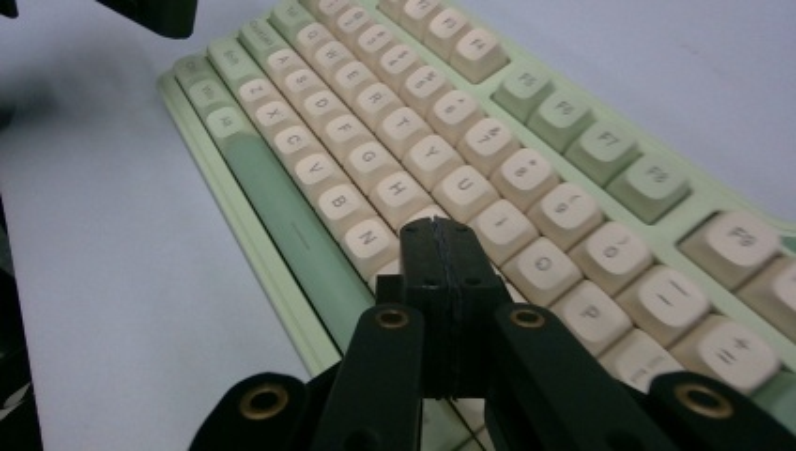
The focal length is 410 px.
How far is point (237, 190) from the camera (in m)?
0.163
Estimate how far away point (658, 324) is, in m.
0.111
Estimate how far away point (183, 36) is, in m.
0.178
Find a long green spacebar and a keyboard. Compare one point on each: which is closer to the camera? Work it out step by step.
Long green spacebar: pixel (333, 286), depth ≈ 13.3 cm
Keyboard: pixel (368, 117), depth ≈ 16.7 cm
Compare the depths: 13.3 < 16.7
Closer: long green spacebar
